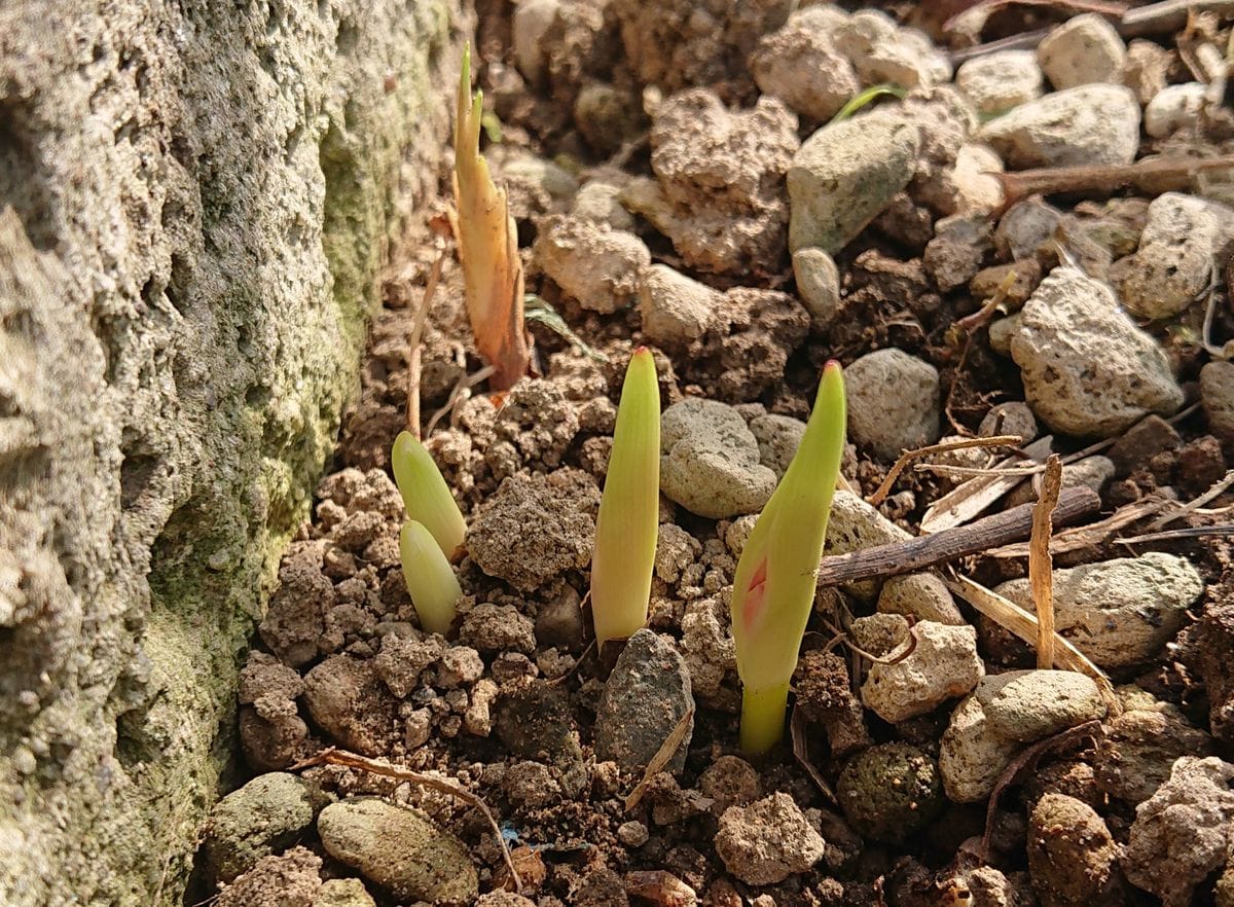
Comparing how far the wooden stick @ (949, 542) and the spider lily sprout @ (788, 569) are from the camera, the farther is the wooden stick.
Comparing how far the spot at pixel (602, 382) and the porous stone @ (1119, 606) are from the camera, the farther is the spot at pixel (602, 382).
Comparing how far the spot at pixel (107, 89) and the spot at pixel (905, 312) are from the camera, the farther is the spot at pixel (905, 312).
